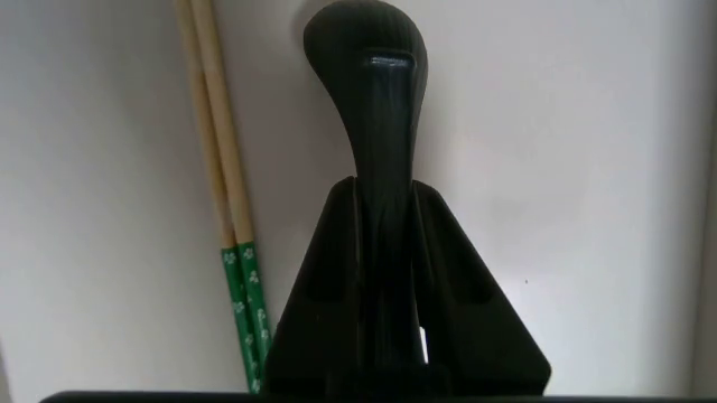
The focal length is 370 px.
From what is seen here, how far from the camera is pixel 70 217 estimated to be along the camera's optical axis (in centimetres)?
16.4

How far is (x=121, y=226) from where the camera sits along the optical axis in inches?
6.59

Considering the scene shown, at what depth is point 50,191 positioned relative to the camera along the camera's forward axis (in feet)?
0.531

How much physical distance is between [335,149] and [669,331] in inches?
7.70

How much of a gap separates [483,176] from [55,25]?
0.194 meters

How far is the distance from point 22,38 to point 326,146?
0.132m

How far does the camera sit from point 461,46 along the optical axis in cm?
15.8

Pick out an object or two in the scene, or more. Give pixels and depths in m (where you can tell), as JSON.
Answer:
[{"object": "black spoon", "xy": [365, 50]}, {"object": "chopsticks", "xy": [222, 190], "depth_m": 0.170}]

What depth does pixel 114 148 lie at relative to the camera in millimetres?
163

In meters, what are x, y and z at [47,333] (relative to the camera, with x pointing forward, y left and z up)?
(0.172, 0.146, -0.063)

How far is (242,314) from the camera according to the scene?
17.3 cm

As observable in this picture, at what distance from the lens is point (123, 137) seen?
16.3 cm

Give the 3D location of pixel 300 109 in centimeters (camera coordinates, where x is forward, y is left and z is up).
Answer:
(16.6, 2.6, 4.1)

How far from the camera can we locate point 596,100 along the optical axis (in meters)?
0.165

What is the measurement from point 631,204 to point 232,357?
210mm
